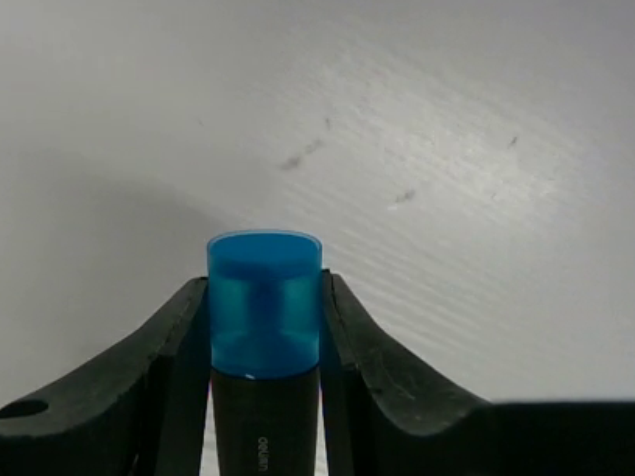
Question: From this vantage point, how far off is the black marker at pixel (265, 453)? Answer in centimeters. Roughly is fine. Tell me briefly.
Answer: Measured from the camera, the black marker at pixel (265, 453) is 15 cm away.

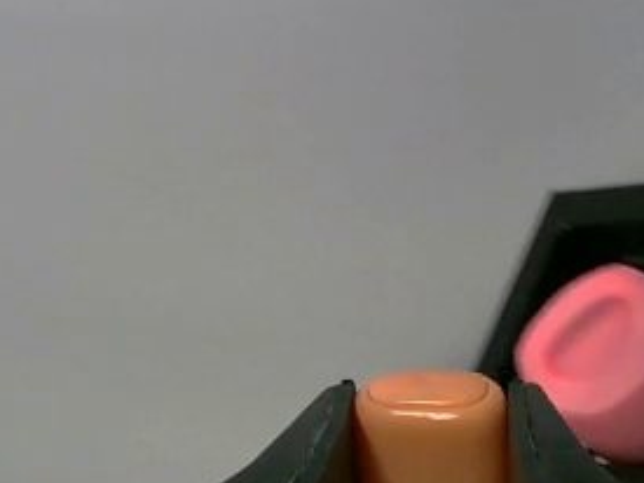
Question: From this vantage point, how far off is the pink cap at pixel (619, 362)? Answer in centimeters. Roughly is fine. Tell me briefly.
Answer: Measured from the camera, the pink cap at pixel (619, 362) is 20 cm away.

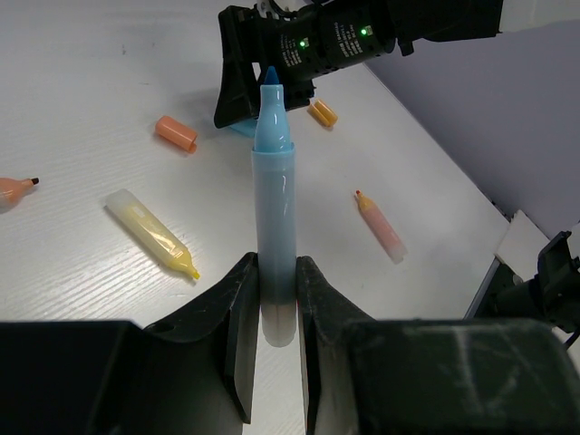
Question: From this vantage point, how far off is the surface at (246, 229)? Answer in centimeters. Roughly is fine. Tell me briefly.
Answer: Measured from the camera, the surface at (246, 229) is 36 cm away.

